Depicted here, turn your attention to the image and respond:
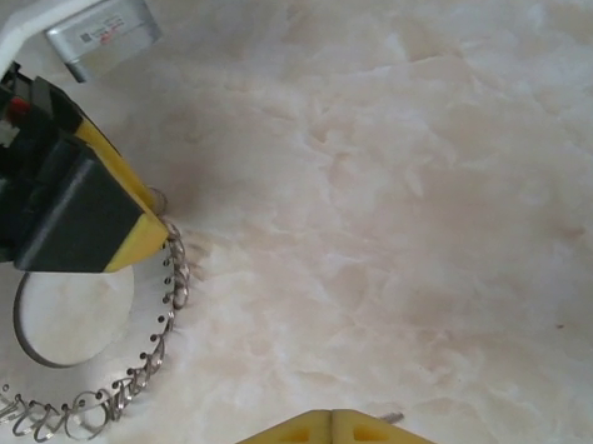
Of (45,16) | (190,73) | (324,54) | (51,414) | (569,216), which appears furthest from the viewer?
(190,73)

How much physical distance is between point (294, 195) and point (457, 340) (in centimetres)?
12.5

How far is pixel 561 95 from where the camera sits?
271 mm

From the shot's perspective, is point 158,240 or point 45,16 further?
point 158,240

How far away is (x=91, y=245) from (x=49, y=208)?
0.025 meters

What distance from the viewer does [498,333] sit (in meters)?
0.236

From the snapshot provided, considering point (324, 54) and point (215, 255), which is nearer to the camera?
point (215, 255)

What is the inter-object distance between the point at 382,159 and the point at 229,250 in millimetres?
105

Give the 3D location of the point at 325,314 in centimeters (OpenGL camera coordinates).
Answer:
(1.6, -5.0, -26.5)

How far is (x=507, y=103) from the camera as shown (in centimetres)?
27.9

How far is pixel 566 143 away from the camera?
0.260 metres

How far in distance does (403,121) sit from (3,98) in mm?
202

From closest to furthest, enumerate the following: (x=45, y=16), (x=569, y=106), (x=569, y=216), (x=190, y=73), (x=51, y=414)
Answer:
(x=45, y=16)
(x=569, y=216)
(x=569, y=106)
(x=51, y=414)
(x=190, y=73)

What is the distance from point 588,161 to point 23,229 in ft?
0.912

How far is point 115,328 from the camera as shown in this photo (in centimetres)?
30.0

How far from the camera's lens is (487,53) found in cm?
29.4

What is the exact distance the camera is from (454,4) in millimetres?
313

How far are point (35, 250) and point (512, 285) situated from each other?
0.223 meters

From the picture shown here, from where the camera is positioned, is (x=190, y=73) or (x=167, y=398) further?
(x=190, y=73)

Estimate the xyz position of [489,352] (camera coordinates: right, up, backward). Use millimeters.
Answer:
(96, -64, -234)

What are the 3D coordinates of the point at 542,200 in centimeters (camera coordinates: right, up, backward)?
(13.0, 1.1, -25.3)

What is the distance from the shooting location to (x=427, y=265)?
0.848 ft

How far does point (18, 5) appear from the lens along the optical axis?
439 mm
